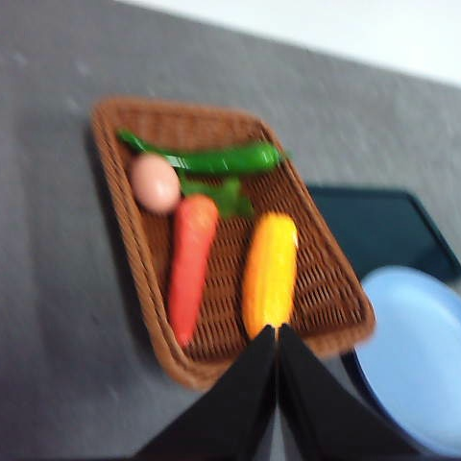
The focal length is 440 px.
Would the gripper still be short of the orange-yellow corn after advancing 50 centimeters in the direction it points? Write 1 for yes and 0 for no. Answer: 0
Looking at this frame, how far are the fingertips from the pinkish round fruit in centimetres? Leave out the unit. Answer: 30.1
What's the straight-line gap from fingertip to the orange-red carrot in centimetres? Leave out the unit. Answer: 25.3
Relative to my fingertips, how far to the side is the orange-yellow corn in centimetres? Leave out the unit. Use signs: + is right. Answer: -0.7
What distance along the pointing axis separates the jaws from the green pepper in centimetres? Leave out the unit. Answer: 34.8
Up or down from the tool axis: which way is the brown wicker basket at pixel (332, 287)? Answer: down
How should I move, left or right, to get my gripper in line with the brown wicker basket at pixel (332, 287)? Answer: right
